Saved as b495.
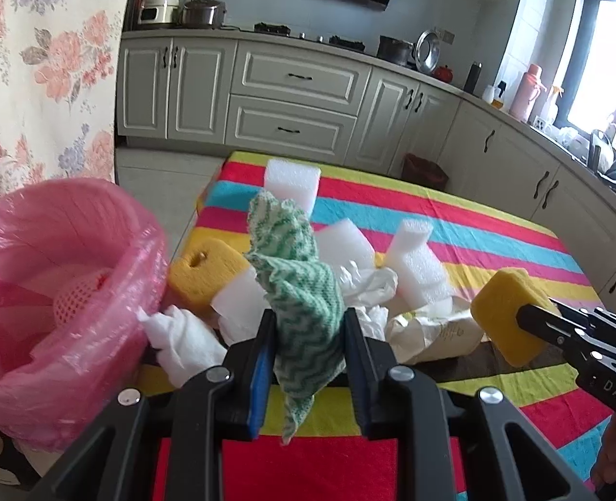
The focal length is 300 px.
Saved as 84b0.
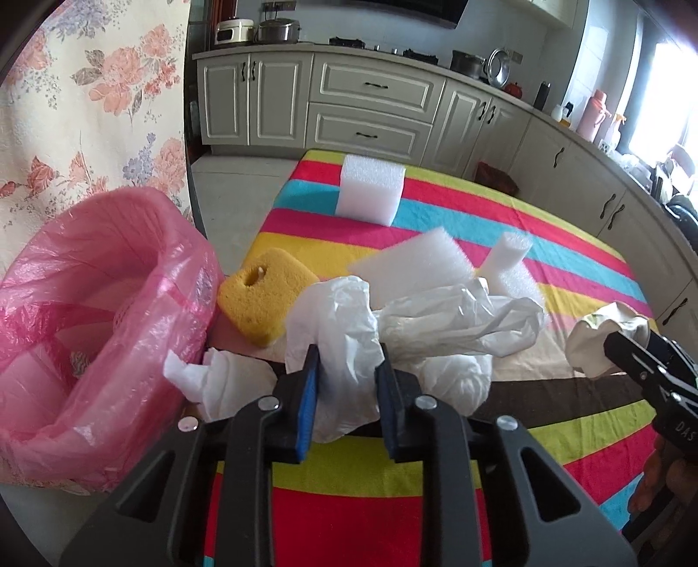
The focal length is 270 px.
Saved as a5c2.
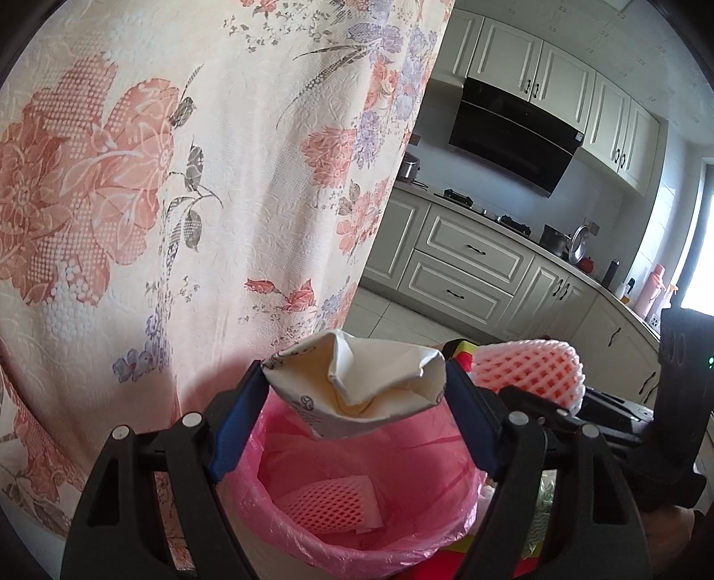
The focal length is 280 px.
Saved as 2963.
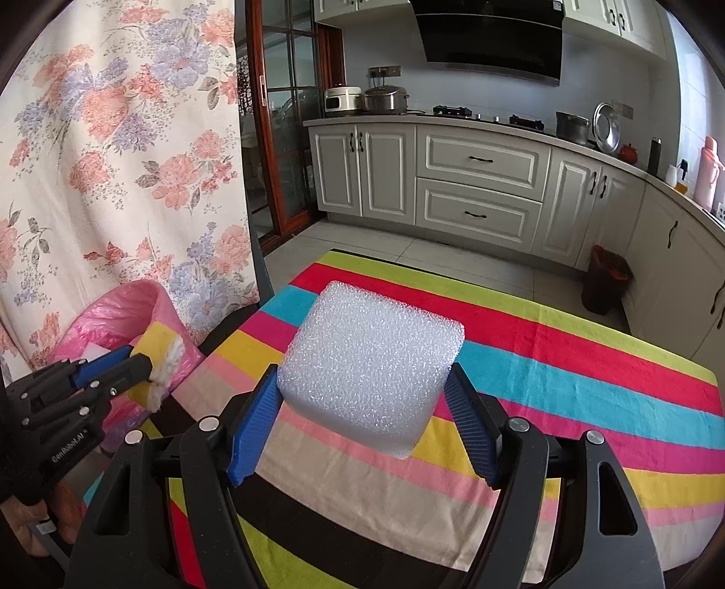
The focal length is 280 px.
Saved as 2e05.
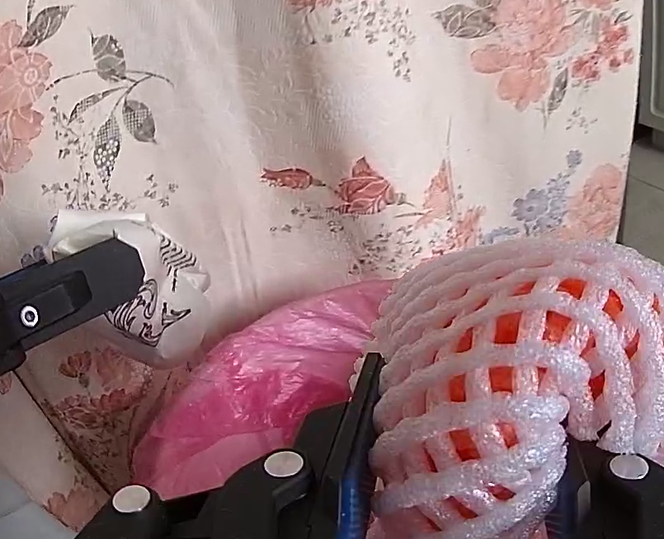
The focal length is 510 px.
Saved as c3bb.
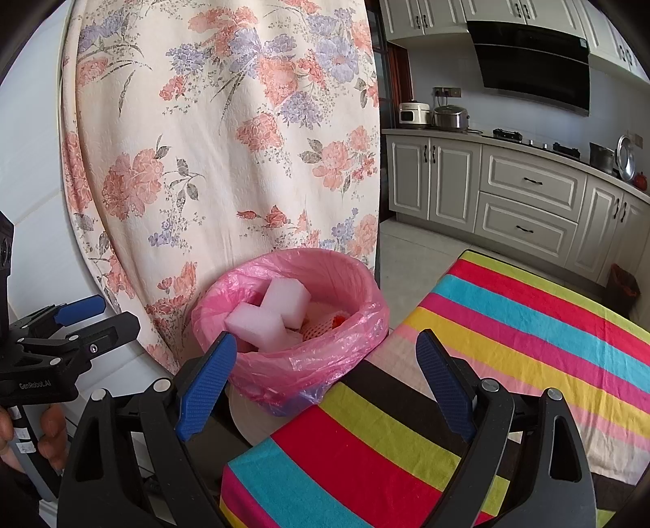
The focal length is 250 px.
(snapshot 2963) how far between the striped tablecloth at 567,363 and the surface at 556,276 1475 mm.
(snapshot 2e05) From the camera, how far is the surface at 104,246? 137 mm.
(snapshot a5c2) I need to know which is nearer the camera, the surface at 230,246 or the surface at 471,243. The surface at 230,246.
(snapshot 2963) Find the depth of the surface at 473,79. 1334 mm.
